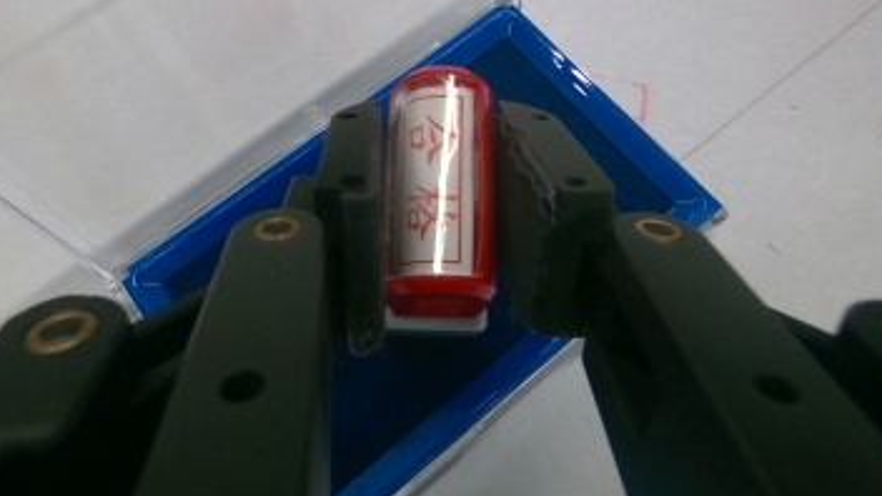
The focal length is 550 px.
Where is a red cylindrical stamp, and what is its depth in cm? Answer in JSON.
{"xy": [439, 154], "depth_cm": 10.2}
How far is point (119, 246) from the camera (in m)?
0.157
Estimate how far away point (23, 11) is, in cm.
18.5
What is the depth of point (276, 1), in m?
0.183
